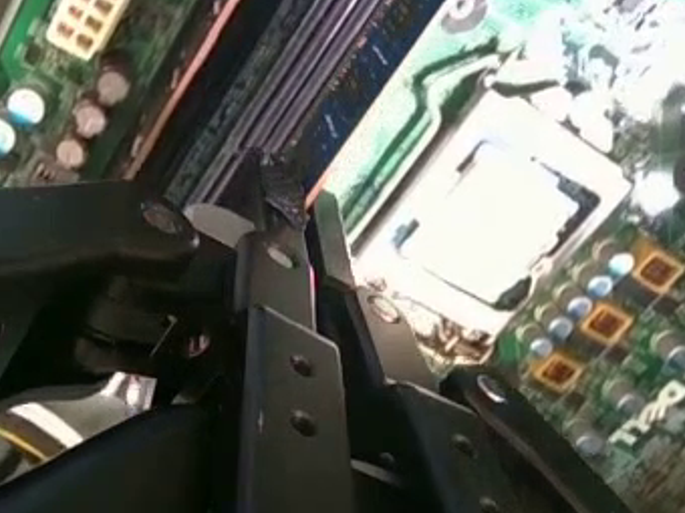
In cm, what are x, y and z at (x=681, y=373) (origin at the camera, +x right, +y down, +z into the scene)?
(9.4, 3.3, 23.4)

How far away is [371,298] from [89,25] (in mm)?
80

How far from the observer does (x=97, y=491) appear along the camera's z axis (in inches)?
2.77

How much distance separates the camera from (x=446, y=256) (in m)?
0.200

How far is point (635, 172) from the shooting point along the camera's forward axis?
20.0 cm

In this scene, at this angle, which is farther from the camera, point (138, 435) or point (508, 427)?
point (508, 427)

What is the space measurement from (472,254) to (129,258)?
0.385 ft

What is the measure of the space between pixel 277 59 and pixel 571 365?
0.380ft

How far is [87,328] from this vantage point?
10.2 centimetres

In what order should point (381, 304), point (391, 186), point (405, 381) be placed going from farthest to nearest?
point (391, 186) > point (381, 304) > point (405, 381)

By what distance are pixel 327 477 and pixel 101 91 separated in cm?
11.1

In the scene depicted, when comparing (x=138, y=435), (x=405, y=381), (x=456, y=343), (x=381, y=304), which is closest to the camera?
(x=138, y=435)

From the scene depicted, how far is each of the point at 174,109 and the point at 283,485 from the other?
10.7 centimetres

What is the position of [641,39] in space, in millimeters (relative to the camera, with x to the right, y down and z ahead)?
(66, -48, 184)

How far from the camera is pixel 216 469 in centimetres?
7.9

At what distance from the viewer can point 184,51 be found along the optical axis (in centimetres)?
16.0

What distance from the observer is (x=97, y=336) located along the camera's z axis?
0.339 ft

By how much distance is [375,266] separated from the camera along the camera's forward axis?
0.200 m

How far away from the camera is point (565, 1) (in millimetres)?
178

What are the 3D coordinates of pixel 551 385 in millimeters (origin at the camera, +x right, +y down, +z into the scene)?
(56, 35, 224)

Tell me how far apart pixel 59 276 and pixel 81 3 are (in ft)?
0.273

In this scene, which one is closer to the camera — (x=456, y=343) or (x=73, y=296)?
(x=73, y=296)

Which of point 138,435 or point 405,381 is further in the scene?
point 405,381
